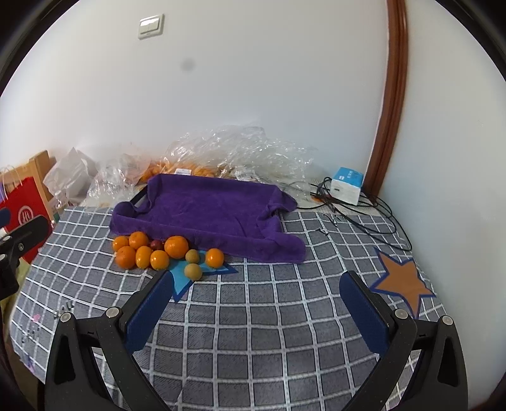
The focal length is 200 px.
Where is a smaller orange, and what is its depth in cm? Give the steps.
Location: (215, 257)
Edge pixels: (213, 268), (216, 248)
Span in the image = √((216 − 213)² + (268 − 248)²) = 20 px
Real span ≈ 3.2 cm
Depth = focal length × real span / span in the image = 200 × 3.2 / 20 = 32.0 cm
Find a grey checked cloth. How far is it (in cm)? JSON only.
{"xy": [266, 337], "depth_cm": 21.6}
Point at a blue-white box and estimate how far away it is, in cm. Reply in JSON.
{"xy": [347, 181], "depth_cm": 49.2}
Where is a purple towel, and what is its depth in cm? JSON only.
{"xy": [231, 216], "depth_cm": 41.0}
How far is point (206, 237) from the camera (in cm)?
31.9
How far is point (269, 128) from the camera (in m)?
0.557
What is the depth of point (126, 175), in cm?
44.0
